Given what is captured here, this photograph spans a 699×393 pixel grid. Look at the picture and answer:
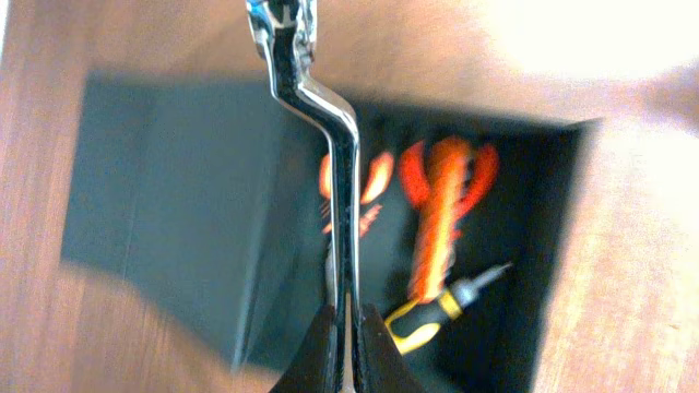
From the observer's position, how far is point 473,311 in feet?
0.942

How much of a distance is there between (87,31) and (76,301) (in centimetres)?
27.1

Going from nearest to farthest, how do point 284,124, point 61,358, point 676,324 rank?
point 284,124, point 676,324, point 61,358

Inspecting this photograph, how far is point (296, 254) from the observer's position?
0.309m

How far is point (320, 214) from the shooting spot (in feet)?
1.006

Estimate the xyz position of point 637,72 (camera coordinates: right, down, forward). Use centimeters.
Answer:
(21.6, -9.4, 26.3)

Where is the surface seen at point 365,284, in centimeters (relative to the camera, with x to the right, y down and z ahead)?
(1.3, 7.4, 30.2)

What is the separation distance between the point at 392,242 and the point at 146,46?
0.966 feet

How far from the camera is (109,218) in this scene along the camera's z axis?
346mm

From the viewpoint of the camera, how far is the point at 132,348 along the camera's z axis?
1.134 ft

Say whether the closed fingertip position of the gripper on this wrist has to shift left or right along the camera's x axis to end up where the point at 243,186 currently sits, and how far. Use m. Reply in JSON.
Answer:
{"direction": "left", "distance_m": 0.070}

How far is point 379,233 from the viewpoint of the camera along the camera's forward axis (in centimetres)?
29.8

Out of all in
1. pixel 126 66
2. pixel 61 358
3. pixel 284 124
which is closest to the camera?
pixel 284 124

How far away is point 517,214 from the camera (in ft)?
0.917

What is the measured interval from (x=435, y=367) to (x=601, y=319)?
0.134 metres

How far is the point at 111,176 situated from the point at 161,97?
0.093m

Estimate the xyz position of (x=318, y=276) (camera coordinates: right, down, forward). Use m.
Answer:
(-0.028, 0.069, 0.309)

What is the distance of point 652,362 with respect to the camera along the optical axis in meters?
0.267

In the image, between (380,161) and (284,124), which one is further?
(380,161)

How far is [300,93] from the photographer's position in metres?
0.070

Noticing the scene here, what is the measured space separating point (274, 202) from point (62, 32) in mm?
312

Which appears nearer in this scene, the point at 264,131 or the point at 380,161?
the point at 264,131

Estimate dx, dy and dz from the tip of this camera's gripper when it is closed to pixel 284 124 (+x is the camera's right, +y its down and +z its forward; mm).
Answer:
(-41, -80, 130)

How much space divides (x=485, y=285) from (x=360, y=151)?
149 millimetres

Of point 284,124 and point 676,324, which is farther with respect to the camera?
point 676,324

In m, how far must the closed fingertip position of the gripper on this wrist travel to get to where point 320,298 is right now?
0.222

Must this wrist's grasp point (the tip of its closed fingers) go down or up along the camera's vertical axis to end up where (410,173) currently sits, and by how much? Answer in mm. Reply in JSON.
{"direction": "up", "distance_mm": 54}
